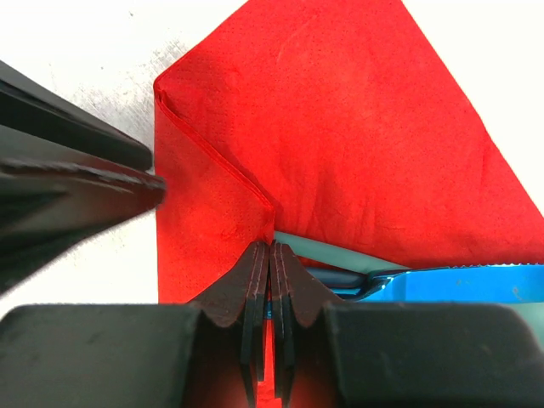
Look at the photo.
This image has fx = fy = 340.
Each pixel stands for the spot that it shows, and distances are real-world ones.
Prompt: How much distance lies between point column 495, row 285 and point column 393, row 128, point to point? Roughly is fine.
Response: Approximately 8 centimeters.

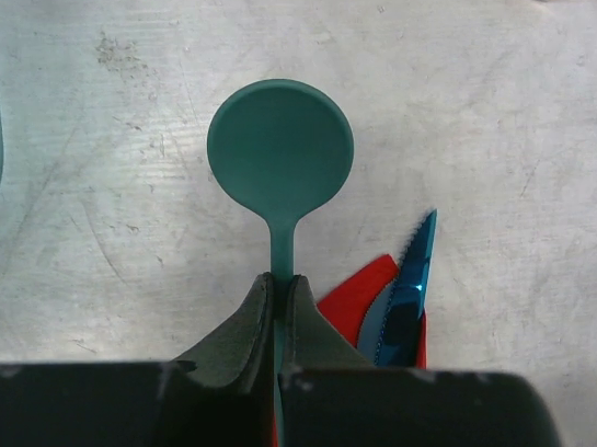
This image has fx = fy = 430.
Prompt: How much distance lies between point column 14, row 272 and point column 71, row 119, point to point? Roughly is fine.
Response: Approximately 6 centimeters.

